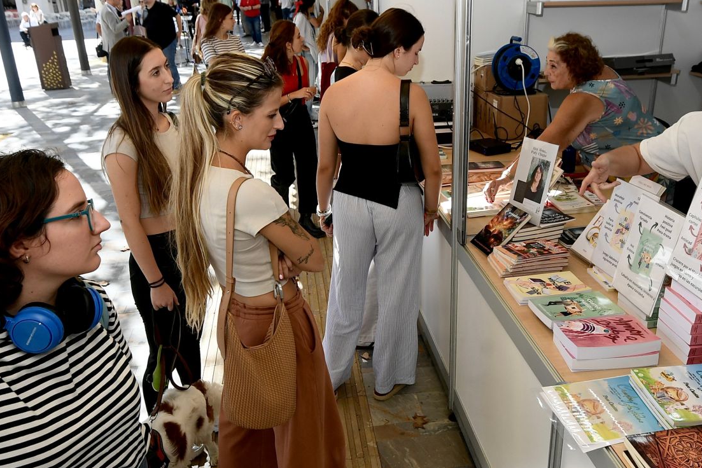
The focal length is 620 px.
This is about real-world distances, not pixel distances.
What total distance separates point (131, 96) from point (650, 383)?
188 cm

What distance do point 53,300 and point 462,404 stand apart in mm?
2046

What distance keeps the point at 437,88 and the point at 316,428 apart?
2979mm

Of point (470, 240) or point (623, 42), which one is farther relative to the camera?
point (623, 42)

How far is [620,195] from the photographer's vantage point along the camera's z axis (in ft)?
6.77

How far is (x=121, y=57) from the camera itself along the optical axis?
2243 millimetres

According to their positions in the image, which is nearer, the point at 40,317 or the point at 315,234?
the point at 40,317

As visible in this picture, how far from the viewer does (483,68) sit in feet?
14.6

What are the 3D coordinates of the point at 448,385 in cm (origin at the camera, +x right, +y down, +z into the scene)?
(45, 71, 297)

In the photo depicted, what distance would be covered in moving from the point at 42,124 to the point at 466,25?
8144 mm

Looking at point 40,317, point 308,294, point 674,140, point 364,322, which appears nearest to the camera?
point 40,317

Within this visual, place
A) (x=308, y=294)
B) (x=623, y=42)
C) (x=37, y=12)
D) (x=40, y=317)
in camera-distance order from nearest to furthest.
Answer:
(x=40, y=317)
(x=308, y=294)
(x=623, y=42)
(x=37, y=12)

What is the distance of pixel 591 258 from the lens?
7.30 ft

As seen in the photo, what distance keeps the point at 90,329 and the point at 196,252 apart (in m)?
0.65

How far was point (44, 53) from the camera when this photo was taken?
10.9 meters

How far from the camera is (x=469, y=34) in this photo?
7.63 ft

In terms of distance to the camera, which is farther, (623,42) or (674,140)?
(623,42)

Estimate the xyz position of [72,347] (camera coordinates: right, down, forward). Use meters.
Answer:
(-0.53, 0.21, 1.14)

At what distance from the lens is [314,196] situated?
488 cm

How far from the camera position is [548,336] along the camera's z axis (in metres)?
1.85

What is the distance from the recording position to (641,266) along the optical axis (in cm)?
186

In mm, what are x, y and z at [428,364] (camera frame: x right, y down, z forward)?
(407, 702, 3394)

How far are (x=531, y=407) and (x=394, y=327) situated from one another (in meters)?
1.04
